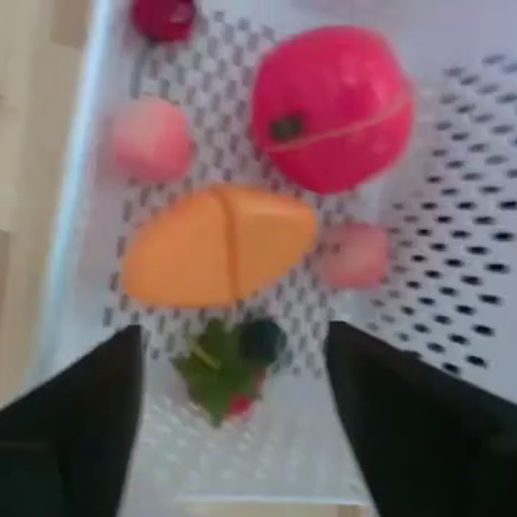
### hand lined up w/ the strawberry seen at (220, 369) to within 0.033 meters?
Nope

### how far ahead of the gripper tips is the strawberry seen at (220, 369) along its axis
Something like 6.6 centimeters.

